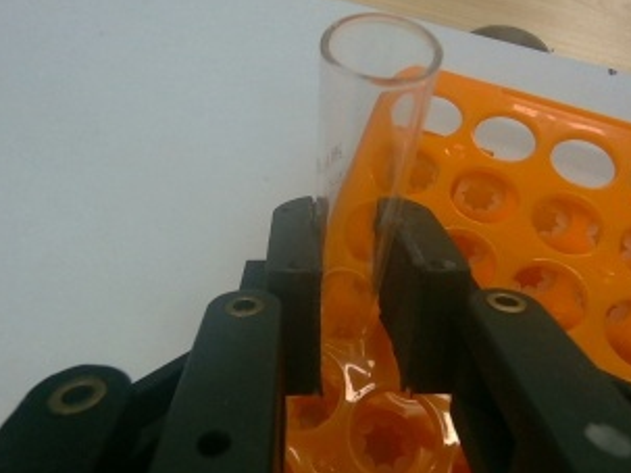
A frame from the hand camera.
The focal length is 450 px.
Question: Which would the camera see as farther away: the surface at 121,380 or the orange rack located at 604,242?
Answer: The orange rack located at 604,242.

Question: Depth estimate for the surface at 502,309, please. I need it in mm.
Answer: Around 71 mm.

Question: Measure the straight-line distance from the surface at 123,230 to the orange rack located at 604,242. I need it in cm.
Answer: Around 16.7 cm.

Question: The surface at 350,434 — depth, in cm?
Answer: Around 9.8 cm.

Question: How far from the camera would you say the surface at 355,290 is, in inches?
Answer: Around 3.6 in.

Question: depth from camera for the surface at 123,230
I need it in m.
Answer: Around 0.184 m.

